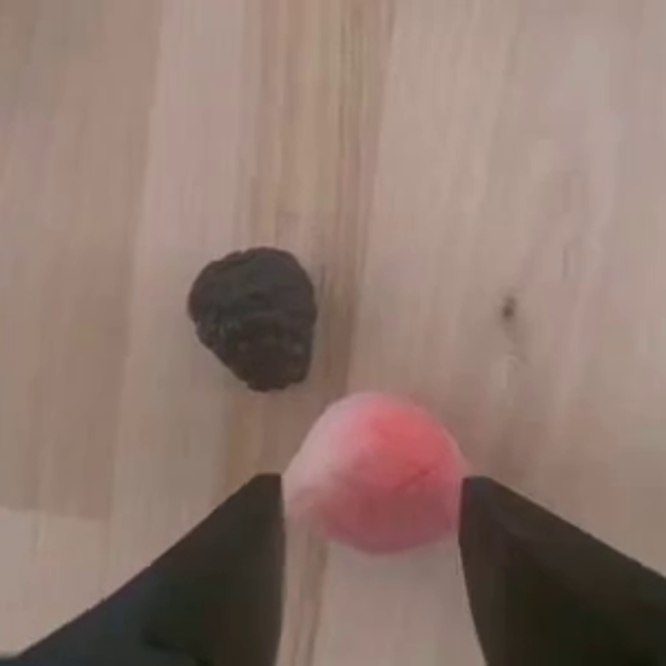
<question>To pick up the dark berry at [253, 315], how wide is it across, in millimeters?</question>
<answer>22 millimeters</answer>
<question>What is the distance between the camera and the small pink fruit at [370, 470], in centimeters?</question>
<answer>12.1 centimeters</answer>
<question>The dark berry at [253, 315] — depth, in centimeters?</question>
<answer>12.4 centimeters</answer>
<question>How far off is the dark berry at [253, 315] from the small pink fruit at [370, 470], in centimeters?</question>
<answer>3.3 centimeters</answer>
